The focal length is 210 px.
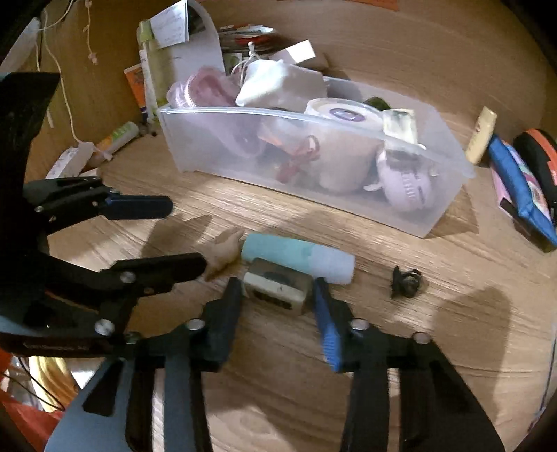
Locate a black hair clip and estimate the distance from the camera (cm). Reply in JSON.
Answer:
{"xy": [407, 282], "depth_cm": 11.1}

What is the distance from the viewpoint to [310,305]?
0.118 metres

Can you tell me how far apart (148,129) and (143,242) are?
27.5 centimetres

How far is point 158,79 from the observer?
0.845ft

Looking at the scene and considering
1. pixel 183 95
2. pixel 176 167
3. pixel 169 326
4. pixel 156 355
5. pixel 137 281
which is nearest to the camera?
pixel 156 355

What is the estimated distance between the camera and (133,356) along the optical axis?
0.054 m

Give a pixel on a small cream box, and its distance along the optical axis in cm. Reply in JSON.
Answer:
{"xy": [277, 287], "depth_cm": 10.7}

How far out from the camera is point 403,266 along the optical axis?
13.3 centimetres

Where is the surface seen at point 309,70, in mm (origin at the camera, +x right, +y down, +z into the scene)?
(35, -168, 176)

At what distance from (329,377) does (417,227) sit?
0.413ft

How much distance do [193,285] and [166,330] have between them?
3.6 cm

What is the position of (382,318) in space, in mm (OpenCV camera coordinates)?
(65, 53, 112)

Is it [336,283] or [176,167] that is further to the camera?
[176,167]

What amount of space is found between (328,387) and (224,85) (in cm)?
26.1

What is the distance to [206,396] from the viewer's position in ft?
0.286

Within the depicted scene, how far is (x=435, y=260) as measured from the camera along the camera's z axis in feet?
0.437

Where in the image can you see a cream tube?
(482, 136)

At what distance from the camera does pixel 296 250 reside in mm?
126

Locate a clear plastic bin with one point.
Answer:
[449,195]

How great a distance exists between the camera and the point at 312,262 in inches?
4.77

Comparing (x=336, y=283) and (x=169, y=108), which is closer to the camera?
(x=336, y=283)

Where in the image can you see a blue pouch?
(522, 195)
